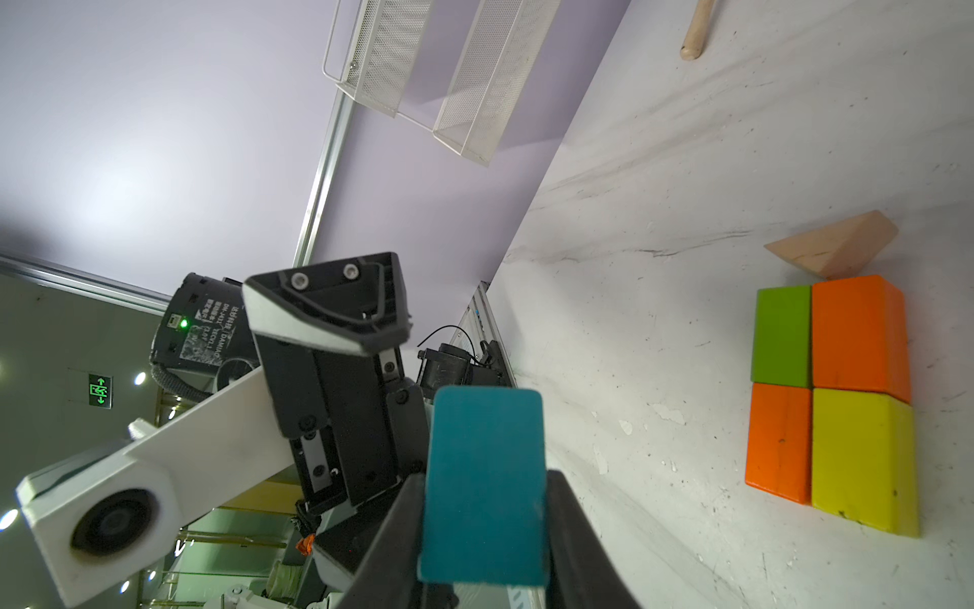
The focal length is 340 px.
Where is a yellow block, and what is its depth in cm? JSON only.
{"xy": [864, 464], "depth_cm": 17.0}
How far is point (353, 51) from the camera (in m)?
0.57
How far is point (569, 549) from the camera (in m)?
0.07
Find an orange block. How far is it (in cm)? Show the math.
Location: (860, 360)
Edges: (859, 277), (862, 390)
Size in pixels = √((862 − 859)² + (390 − 277)²) = 113 px
Real size ≈ 5.9 cm
Depth = focal length × real size / size in pixels = 340 × 5.9 / 113 = 17.8 cm
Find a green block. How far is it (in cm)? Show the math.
Location: (783, 320)
Edges: (781, 288), (781, 384)
Size in pixels = 384 − 288 = 96 px
Real size ≈ 5.9 cm
Depth = focal length × real size / size in pixels = 340 × 5.9 / 96 = 20.9 cm
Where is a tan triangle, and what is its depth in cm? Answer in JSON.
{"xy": [833, 250], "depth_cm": 20.7}
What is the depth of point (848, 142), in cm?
24.1
